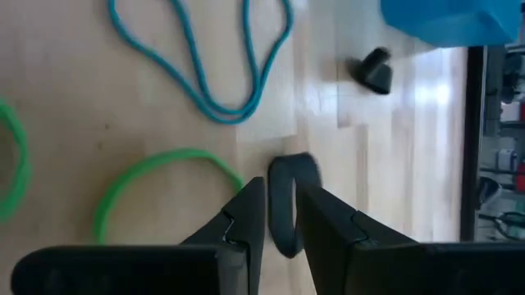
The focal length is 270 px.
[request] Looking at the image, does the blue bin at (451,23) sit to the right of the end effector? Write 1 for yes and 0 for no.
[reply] 1
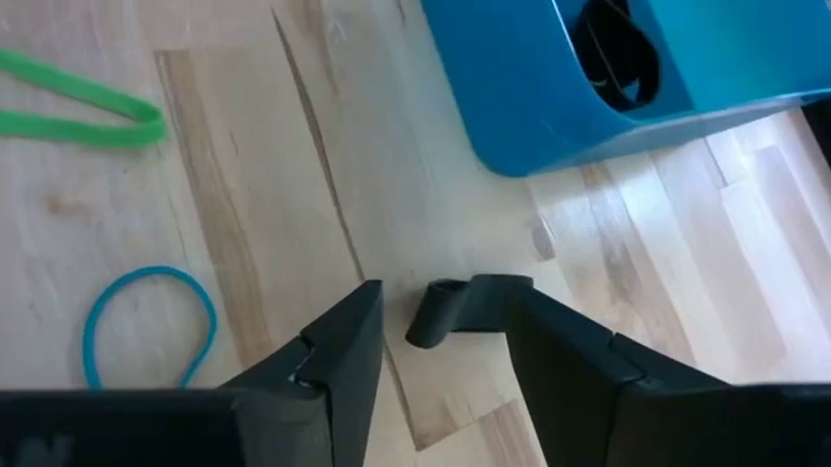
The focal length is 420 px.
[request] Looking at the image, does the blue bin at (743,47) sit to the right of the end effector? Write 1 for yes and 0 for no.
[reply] 1
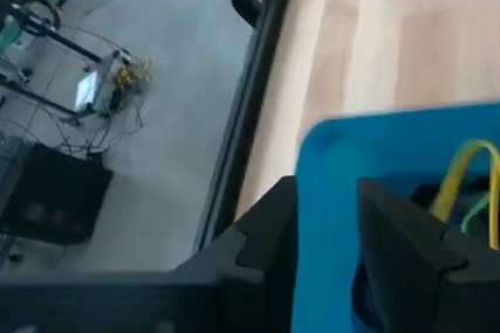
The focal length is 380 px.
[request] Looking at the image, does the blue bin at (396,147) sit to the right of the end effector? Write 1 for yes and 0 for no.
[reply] 1
